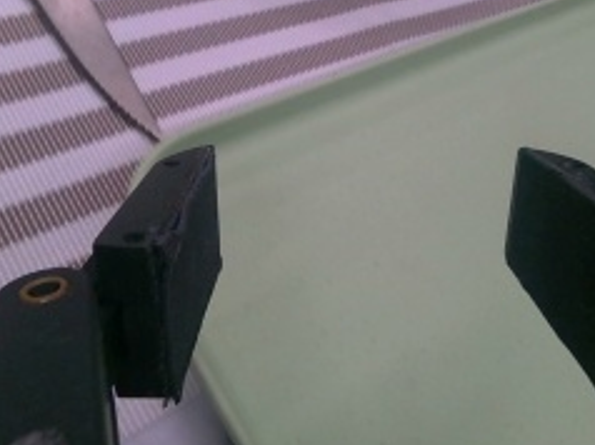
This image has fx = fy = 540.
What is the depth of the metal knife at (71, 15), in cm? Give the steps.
Actual size ≈ 1.8 cm
Edge pixels: (53, 26), (94, 2)
Size in pixels = √((94 - 53)² + (26 - 2)²) = 48 px
Distance from the camera = focal length · actual size / size in pixels = 540 · 1.8 / 48 = 20.2 cm
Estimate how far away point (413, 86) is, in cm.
22.8
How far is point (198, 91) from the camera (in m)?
0.195
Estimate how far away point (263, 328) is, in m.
0.156
